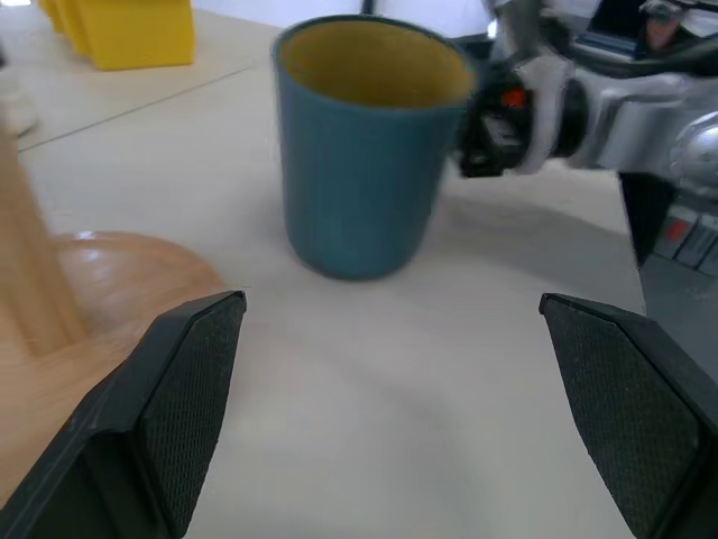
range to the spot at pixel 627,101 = 0.225 meters
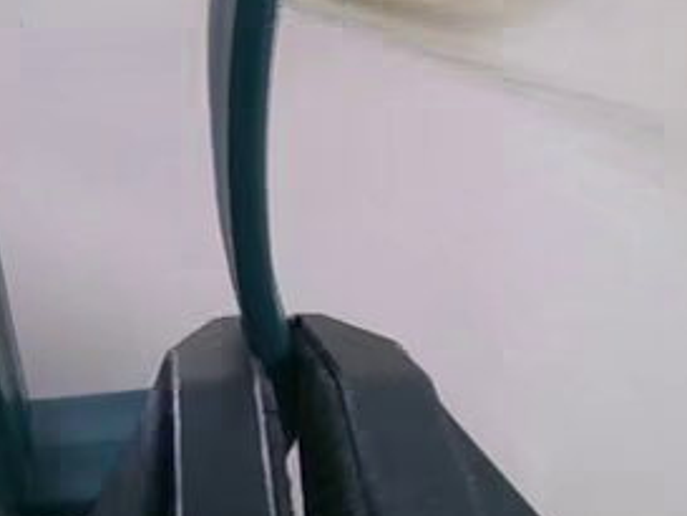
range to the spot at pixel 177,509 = 0.065 meters
